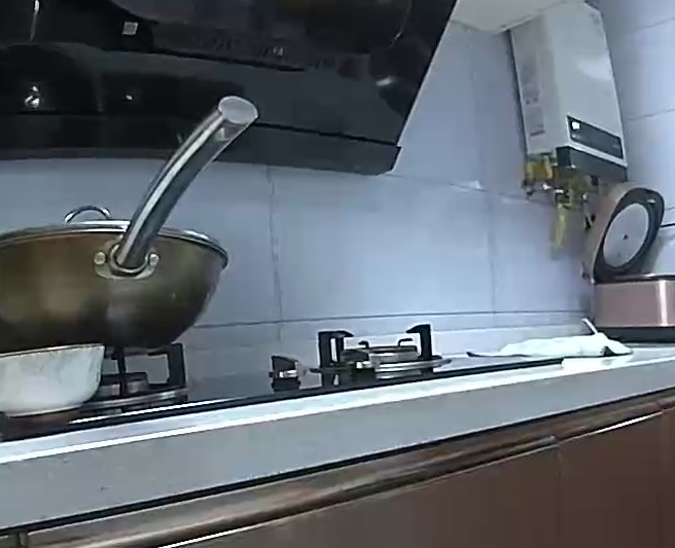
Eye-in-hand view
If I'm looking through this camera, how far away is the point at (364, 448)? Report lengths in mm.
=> 501
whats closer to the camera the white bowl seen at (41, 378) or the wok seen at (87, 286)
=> white bowl
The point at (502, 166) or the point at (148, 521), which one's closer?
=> point at (148, 521)
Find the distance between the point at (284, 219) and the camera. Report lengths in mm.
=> 1174
